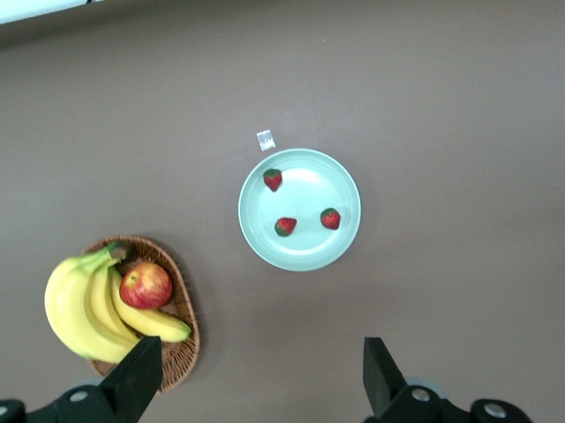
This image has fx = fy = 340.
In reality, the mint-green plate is 0.197 m wide.
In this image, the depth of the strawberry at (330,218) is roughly 0.543 m.
